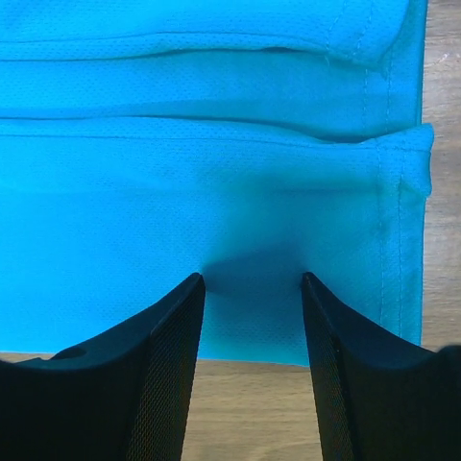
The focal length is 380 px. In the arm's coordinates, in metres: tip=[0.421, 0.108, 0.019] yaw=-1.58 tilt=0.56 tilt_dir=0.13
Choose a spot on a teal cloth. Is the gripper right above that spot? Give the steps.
Teal cloth: pixel (146, 143)
Going straight down, the gripper lands at: (251, 278)
Error right in the image ≈ -0.035 m
Error up in the image ≈ 0.054 m
Image right, in the arm's axes = (cos(yaw), sin(yaw)) = (cos(-1.58), sin(-1.58)) = (-0.009, -1.000)
Image up, in the arm's axes = (-sin(yaw), cos(yaw)) = (1.000, -0.009)
Move = error right · image right + error up · image up = -0.035 · (-0.009, -1.000) + 0.054 · (1.000, -0.009) = (0.054, 0.035) m
Target = tip + move = (0.421, 0.108) + (0.054, 0.035) = (0.475, 0.143) m
Length of the move = √(0.054² + 0.035²) = 0.064 m
Lined up (within 0.02 m)? 0.064 ≥ 0.02, so no
